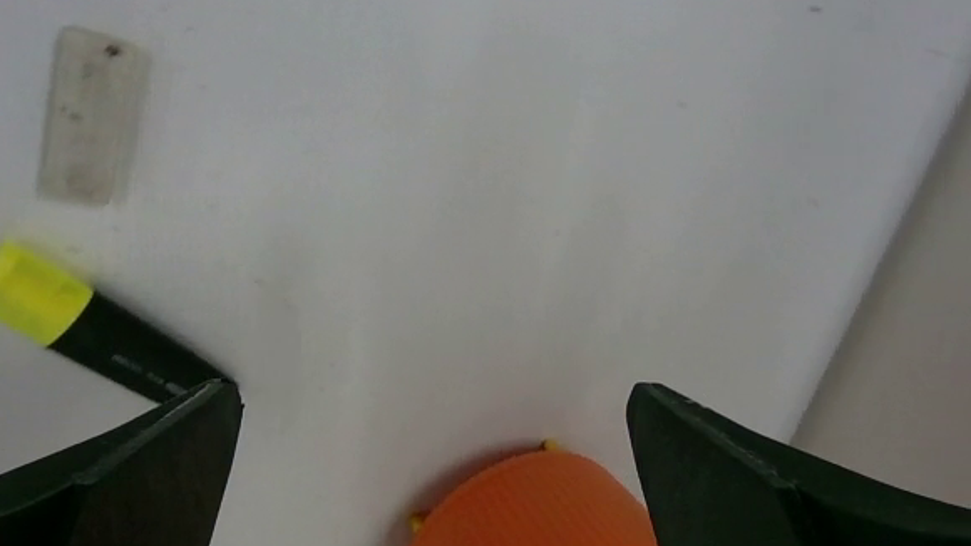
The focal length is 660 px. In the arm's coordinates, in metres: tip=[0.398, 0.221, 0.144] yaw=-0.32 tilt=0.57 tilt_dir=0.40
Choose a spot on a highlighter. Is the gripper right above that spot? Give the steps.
Highlighter: pixel (20, 287)
Where the gripper would land: (284, 207)
Error right in the picture ~ -0.094 m
Error up in the picture ~ -0.009 m
Picture right, in the arm's axes = (cos(yaw), sin(yaw)) = (cos(-0.32), sin(-0.32)) = (0.949, -0.315)
Picture up, in the arm's axes = (-sin(yaw), cos(yaw)) = (0.315, 0.949)
Move = error right * picture right + error up * picture up = -0.094 * (0.949, -0.315) + (-0.009) * (0.315, 0.949) = (-0.092, 0.021) m
Target = tip + move = (0.398, 0.221) + (-0.092, 0.021) = (0.306, 0.242) m
Distance to move = sqrt((-0.092)**2 + 0.021**2) = 0.094 m
Lined up (within 0.02 m)? 0.094 >= 0.02, so no
